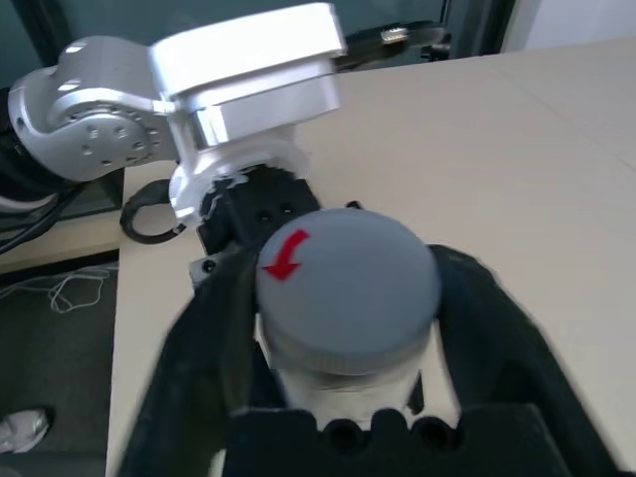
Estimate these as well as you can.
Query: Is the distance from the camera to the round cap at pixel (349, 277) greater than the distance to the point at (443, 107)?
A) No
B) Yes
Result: A
